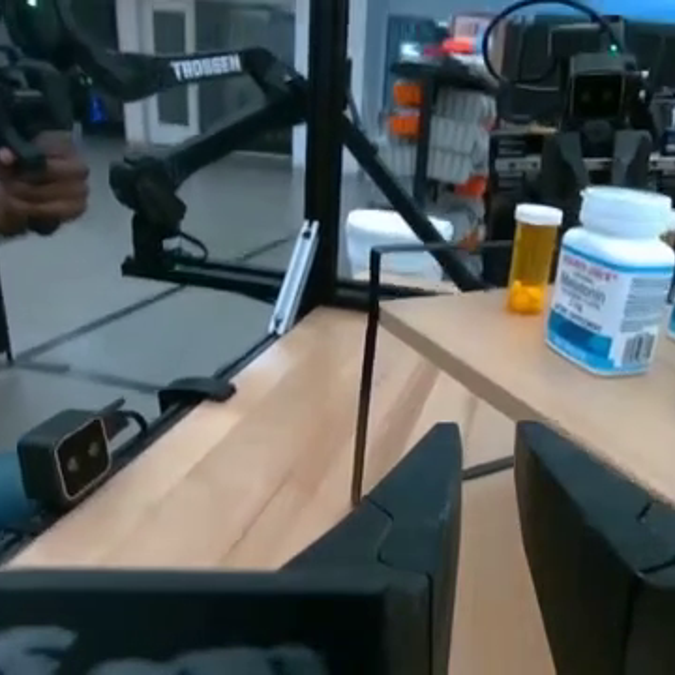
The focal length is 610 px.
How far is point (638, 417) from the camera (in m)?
0.249
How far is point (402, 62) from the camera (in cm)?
261.9
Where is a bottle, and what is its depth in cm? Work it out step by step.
Location: (617, 255)
Edges: (558, 270), (668, 291)
Size in the image = sqrt((668 - 558)^2 + (291 - 270)^2) = 112 px
Actual size ≈ 5.1 cm
Depth = focal length * actual size / size in the image = 610 * 5.1 / 112 = 27.8 cm
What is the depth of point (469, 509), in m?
0.417
